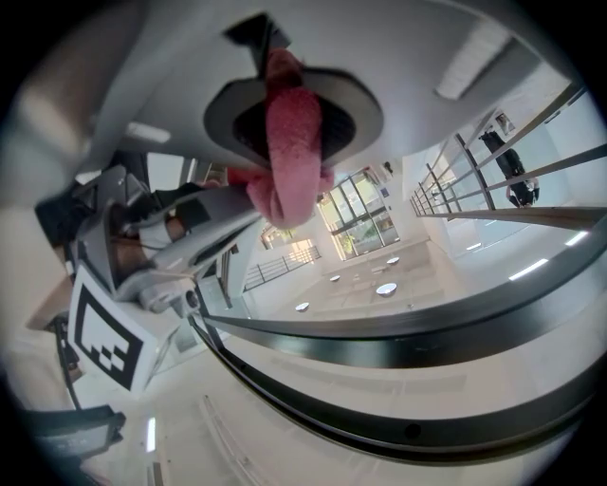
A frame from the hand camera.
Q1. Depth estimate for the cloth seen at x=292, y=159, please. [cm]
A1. Its depth is about 7 centimeters.

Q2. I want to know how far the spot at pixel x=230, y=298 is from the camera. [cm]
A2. The depth is 432 centimeters.

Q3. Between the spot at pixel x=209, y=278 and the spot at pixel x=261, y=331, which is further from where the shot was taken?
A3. The spot at pixel x=209, y=278 is further away.

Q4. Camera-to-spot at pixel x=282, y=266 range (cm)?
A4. I'd estimate 620 centimeters.

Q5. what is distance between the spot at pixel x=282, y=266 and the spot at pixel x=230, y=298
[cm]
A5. About 258 centimeters, straight-line.

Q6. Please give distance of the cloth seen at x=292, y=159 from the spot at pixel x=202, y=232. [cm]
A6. About 7 centimeters apart.

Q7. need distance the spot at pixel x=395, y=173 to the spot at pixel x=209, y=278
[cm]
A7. I'd say 870 centimeters.

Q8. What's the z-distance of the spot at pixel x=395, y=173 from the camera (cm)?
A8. 523 centimeters, roughly.

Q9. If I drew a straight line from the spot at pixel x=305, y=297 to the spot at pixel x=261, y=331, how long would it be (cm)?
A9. Best guess: 666 centimeters.

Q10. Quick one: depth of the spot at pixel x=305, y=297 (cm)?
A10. Around 646 centimeters.

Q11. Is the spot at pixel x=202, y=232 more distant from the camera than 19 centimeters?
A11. No

